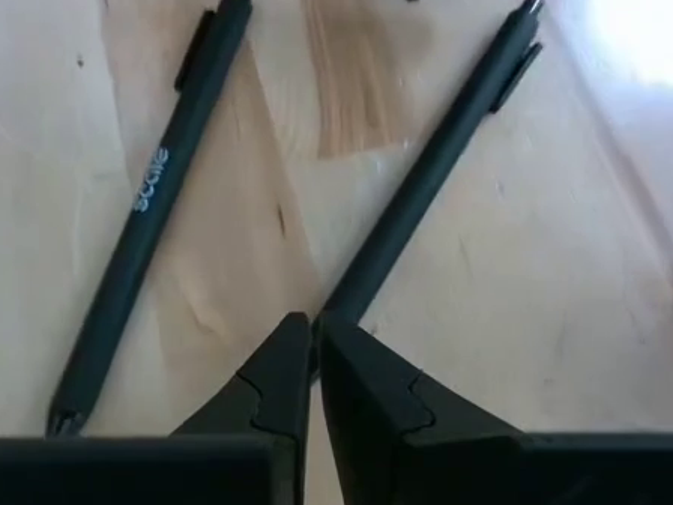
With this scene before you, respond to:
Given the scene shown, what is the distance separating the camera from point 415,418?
0.206 feet

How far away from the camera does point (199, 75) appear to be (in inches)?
5.35

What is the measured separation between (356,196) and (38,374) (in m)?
0.096

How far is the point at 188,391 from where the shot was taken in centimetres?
11.8

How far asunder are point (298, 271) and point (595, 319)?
0.271 ft

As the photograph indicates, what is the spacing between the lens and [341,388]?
0.083 metres

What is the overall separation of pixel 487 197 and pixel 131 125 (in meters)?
0.105

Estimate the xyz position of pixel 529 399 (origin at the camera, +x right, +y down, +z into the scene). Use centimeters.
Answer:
(4.9, 3.8, 13.3)

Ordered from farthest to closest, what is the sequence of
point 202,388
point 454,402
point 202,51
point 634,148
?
point 634,148, point 202,51, point 202,388, point 454,402

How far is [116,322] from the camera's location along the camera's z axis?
4.53 inches

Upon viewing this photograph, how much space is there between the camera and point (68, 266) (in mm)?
121

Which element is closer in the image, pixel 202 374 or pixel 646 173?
pixel 202 374

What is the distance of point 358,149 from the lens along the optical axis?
145 millimetres

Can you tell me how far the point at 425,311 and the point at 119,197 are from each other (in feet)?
0.292

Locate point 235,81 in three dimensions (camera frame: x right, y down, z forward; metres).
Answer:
(-0.031, -0.051, 0.144)

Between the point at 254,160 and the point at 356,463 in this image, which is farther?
the point at 254,160

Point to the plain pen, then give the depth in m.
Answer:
(430,176), 0.142 m

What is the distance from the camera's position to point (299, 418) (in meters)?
0.062
